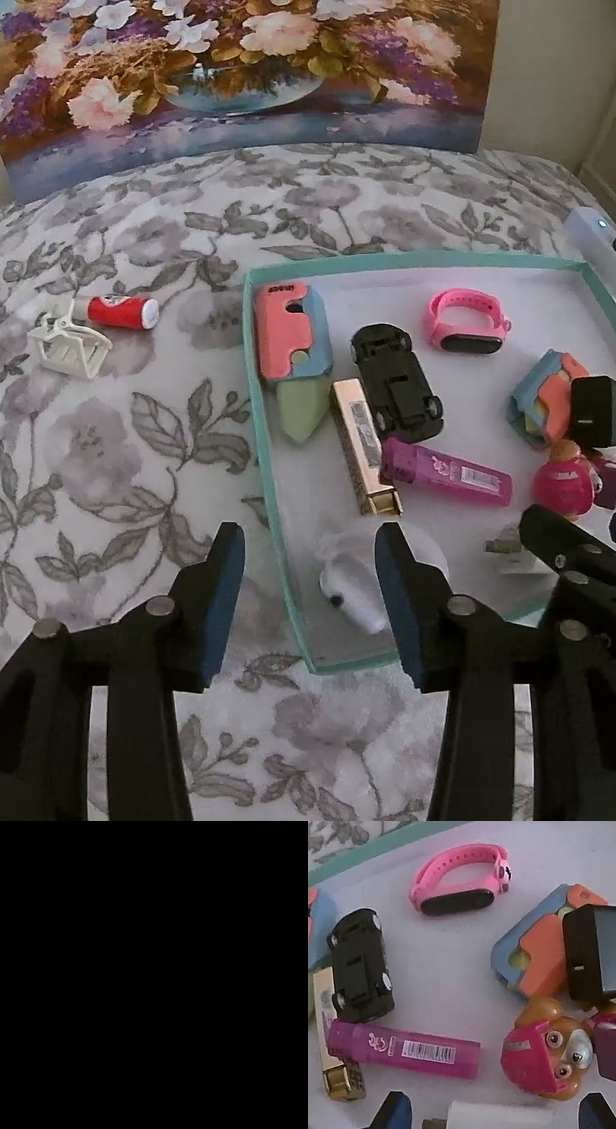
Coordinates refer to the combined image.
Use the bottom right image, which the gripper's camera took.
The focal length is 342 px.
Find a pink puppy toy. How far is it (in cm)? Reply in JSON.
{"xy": [561, 1056], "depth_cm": 14.2}
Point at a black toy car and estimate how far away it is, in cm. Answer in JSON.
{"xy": [362, 965], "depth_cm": 18.2}
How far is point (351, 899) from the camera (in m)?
0.235
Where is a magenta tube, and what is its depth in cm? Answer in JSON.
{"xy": [404, 1050], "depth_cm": 16.7}
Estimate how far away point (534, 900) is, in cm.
20.5
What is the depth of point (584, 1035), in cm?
14.4
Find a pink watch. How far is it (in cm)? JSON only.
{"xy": [464, 885], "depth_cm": 19.8}
